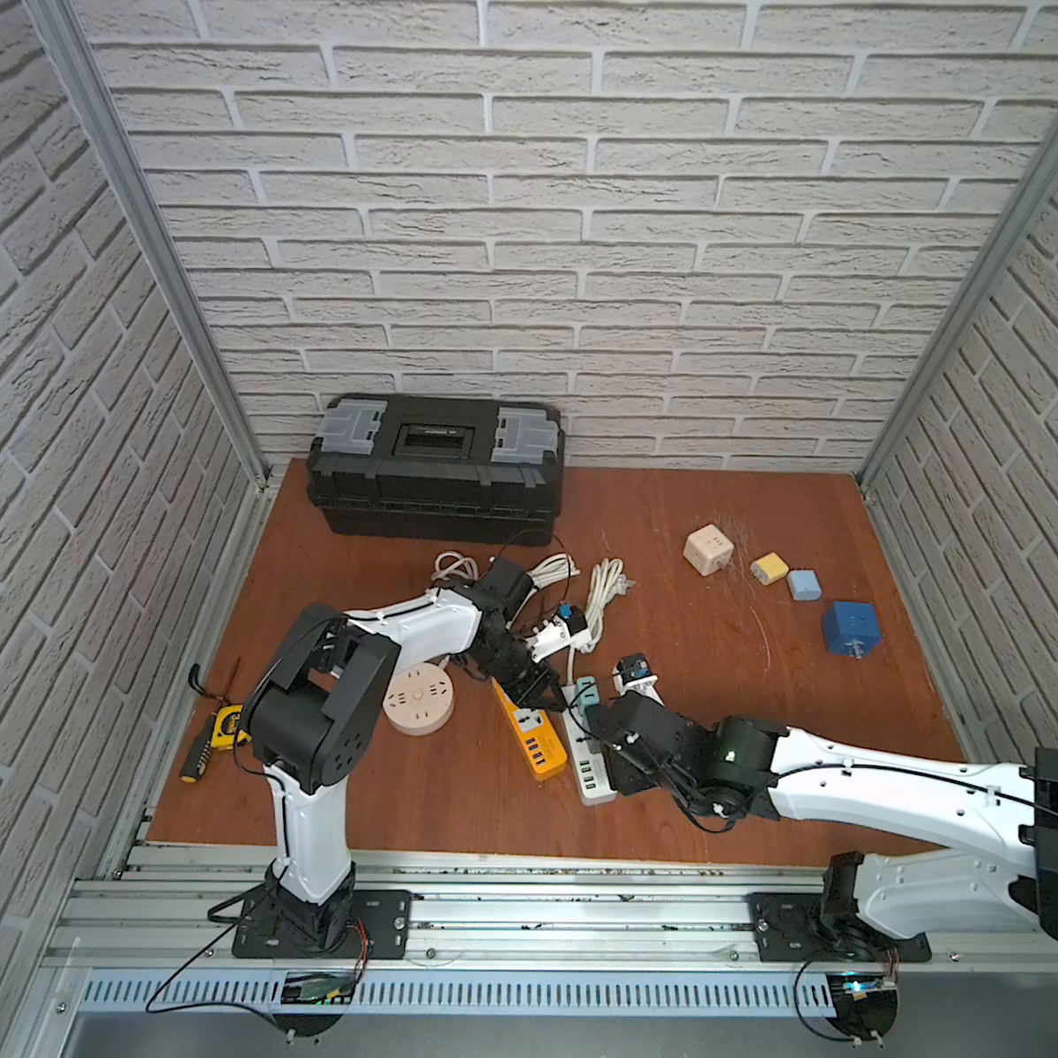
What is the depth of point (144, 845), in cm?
83.5
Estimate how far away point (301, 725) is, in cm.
50.9
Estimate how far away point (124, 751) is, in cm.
87.6
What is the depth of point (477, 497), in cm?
100.5
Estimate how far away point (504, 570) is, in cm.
81.6
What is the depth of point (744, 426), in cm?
119.5
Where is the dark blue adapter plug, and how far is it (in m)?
(851, 629), 0.963 m
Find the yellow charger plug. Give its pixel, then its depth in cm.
(768, 569), 107.3 cm
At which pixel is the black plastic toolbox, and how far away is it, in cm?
(428, 470), 99.8 cm
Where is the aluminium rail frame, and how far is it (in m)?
(518, 951), 0.747 m
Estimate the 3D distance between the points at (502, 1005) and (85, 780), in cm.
57.7
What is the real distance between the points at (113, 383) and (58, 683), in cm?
38.5
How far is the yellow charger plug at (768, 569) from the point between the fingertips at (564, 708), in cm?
43.5
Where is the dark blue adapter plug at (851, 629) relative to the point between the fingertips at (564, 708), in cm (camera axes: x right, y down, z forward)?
43.6, -10.0, 6.9
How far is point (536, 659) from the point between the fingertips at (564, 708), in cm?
10.5
